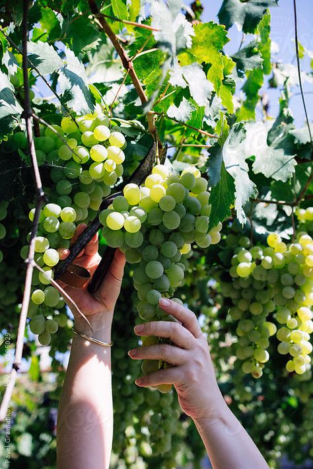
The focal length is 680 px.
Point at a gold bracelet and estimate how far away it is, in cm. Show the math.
Position in the image: (92, 339)
Endpoints: (71, 329), (111, 346)
Span in the image = √((111 - 71)² + (346 - 329)²) = 43 px
Actual span ≈ 5.1 cm
Depth = focal length × actual span / span in the image = 680 × 5.1 / 43 = 80.7 cm
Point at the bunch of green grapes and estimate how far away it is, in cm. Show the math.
Position in the image: (69, 199)
Endpoints: (34, 332), (97, 106)
Span in the image = √((97 - 34)² + (332 - 106)²) = 235 px
Actual span ≈ 24.1 cm
Depth = focal length × actual span / span in the image = 680 × 24.1 / 235 = 69.7 cm
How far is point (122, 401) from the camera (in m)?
1.049
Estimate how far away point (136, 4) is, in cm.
97.1
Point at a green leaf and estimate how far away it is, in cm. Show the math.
Position in the image: (238, 168)
Endpoints: (233, 126), (243, 224)
Span in the image = √((243 - 233)² + (224 - 126)²) = 99 px
Actual span ≈ 10.4 cm
Depth = focal length × actual span / span in the image = 680 × 10.4 / 99 = 71.4 cm
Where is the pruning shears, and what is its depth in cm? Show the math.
Position in the image: (94, 226)
Endpoints: (69, 285), (154, 143)
Span in the image = √((154 - 69)² + (285 - 143)²) = 165 px
Actual span ≈ 17.1 cm
Depth = focal length × actual span / span in the image = 680 × 17.1 / 165 = 70.5 cm
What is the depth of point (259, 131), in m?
0.938
